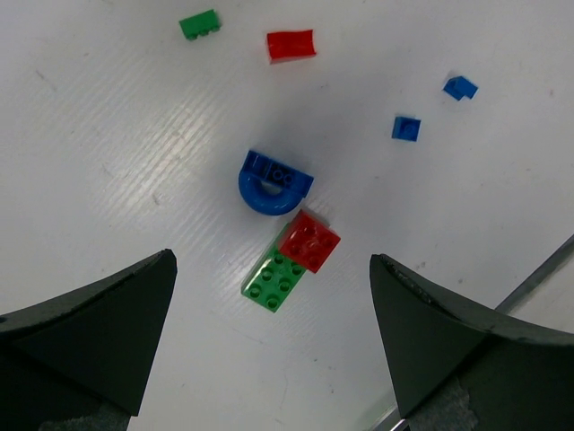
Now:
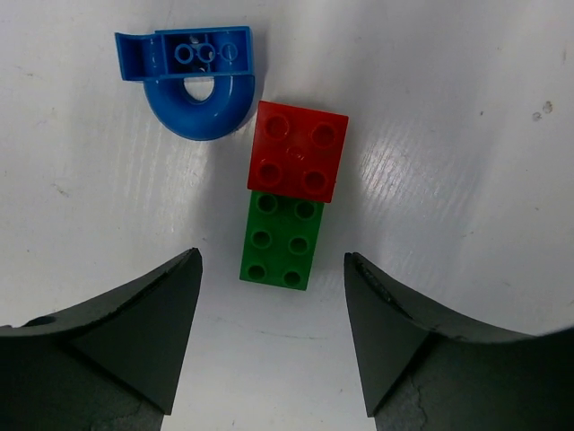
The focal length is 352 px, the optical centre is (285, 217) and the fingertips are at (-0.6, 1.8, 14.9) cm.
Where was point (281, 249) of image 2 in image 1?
[274, 285]
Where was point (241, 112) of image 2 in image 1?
[287, 210]
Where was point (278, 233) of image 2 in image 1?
[277, 276]
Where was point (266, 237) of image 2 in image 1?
[269, 276]
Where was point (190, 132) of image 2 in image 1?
[257, 206]
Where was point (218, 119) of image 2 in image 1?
[276, 208]
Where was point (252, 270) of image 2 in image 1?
[253, 291]
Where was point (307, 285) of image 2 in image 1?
[276, 310]
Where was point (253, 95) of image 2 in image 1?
[296, 206]
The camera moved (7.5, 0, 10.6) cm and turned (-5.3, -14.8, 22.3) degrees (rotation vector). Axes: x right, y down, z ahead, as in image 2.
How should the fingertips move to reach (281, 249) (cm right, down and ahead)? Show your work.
Same point in image 1: (274, 285)
Lens distortion: small
Without the rotation = (274, 285) rotated by (5.3, 14.8, -22.3) degrees = (385, 235)
Disparity in x = 385 − 281 = 104 px
Pixels from centre = 385 − 285 = 100 px
Depth = (focal length × move right − pixels from centre × move ahead) / disparity = (352 × 7.5 − 100 × 10.6) / 104 = (2640 − 1060) / 104 = 1580 / 104 = 15.2 cm
Right of the camera = (x − centre x) × depth / focal length = (281 − 285) × 15.2 / 352 = -0.2 cm
Down from the camera = (y − centre y) × depth / focal length = (249 − 217) × 15.2 / 352 = 1.4 cm
Offset = (right, down, depth) − fingertips = (-0.2, 1.4, 15.2) − (-0.6, 1.8, 14.9) = (0.4, -0.4, 0.3) cm
Would the fingertips close on that exact spot? yes
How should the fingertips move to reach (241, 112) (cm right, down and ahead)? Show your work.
Same point in image 1: (287, 210)
Lens distortion: small
Without the rotation = (287, 210) rotated by (5.3, 14.8, -22.3) degrees = (369, 159)
Disparity in x = 369 − 241 = 128 px
Pixels from centre = 369 − 285 = 84 px
Depth = (focal length × move right − pixels from centre × move ahead) / disparity = (352 × 7.5 − 84 × 10.6) / 128 = (2640 − 890.4) / 128 = 1749.6 / 128 = 13.7 cm
Right of the camera = (x − centre x) × depth / focal length = (241 − 285) × 13.7 / 352 = -1.7 cm
Down from the camera = (y − centre y) × depth / focal length = (112 − 217) × 13.7 / 352 = -4.1 cm
Offset = (right, down, depth) − fingertips = (-1.7, -4.1, 13.7) − (-0.6, 1.8, 14.9) = (-1.1, -5.9, -1.2) cm
Would the fingertips close on that exact spot? no
